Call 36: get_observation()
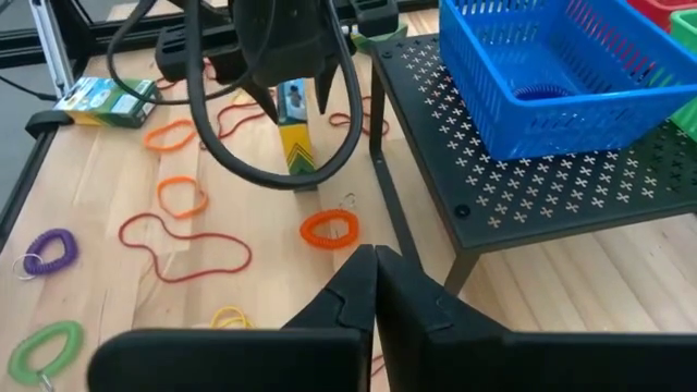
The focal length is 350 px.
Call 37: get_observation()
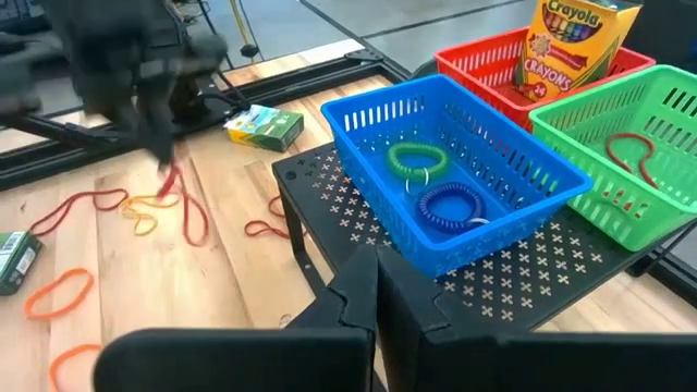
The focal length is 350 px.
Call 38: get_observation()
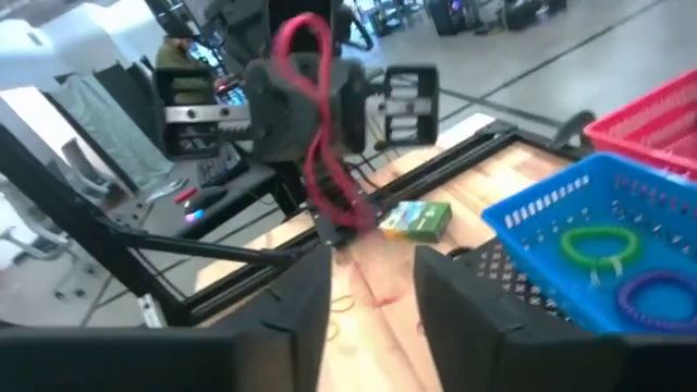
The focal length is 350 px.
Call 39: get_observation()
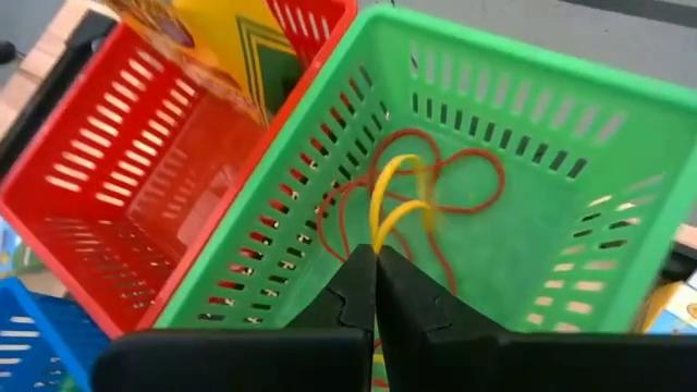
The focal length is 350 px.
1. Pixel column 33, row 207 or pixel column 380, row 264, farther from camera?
pixel column 33, row 207
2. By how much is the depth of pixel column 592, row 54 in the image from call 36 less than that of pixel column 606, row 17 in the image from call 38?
2.935m
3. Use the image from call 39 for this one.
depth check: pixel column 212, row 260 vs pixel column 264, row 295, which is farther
pixel column 264, row 295
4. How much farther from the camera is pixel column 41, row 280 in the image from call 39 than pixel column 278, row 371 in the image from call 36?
0.361m
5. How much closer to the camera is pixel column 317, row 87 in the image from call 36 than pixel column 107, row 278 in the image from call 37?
0.080m
